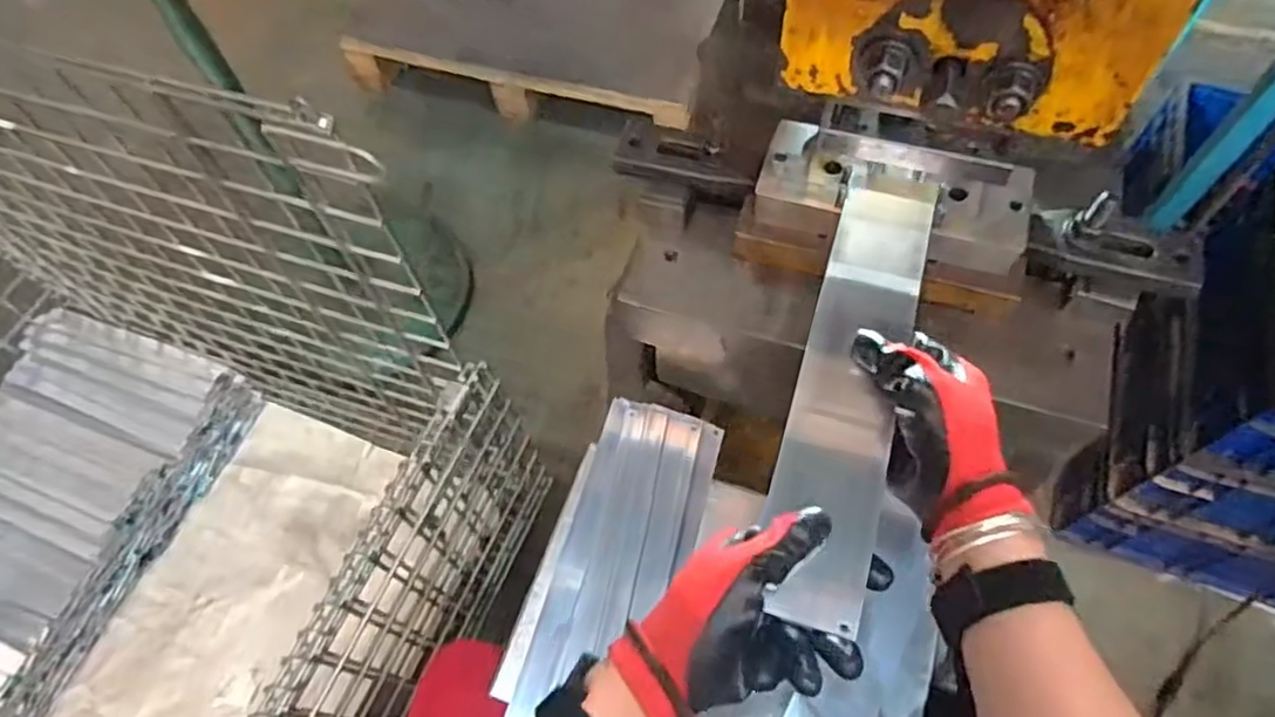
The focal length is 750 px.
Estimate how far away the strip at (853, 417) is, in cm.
46.8
